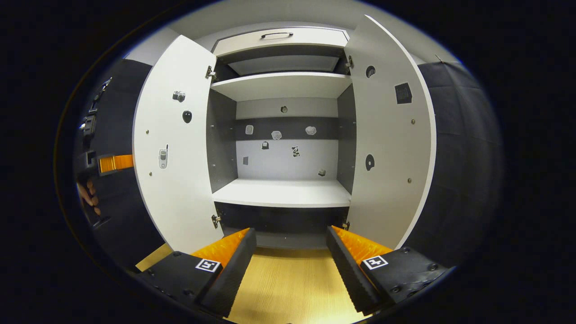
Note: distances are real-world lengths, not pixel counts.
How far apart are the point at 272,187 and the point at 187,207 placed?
0.325 meters

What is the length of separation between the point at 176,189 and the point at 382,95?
1.738 ft

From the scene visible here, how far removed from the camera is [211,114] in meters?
0.436

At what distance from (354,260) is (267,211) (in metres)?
0.643

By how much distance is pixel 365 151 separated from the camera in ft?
1.064

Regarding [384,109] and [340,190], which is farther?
[340,190]

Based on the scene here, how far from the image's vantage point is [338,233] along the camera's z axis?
12.4 cm

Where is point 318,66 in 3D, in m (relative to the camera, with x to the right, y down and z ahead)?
(0.142, -0.543, 0.529)

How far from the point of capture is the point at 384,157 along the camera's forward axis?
0.237 meters

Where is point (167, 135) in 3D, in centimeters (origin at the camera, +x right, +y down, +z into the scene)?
(-29.3, -8.2, 24.9)

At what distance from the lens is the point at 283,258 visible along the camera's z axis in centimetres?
47.2

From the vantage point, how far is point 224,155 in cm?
55.7

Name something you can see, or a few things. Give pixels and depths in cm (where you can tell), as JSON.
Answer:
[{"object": "shoe cabinet", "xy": [283, 193], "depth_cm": 48.1}, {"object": "pale wooden floor", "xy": [288, 288]}]

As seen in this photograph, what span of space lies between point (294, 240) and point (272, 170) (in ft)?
1.231

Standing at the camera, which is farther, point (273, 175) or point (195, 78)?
point (273, 175)

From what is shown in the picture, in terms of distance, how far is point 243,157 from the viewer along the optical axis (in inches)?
26.60

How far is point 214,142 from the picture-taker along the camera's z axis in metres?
0.475
